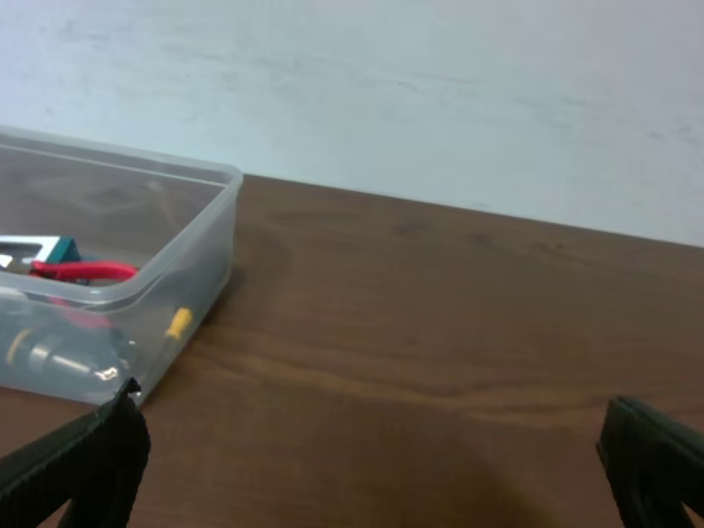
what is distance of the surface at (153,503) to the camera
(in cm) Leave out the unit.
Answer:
24.9
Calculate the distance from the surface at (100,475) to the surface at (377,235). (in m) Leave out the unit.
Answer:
0.454
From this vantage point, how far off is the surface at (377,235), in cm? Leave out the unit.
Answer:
52.6
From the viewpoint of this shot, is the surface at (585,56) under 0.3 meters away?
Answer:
no
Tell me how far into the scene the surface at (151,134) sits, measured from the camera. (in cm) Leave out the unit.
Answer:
59.8
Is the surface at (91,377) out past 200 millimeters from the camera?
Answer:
yes
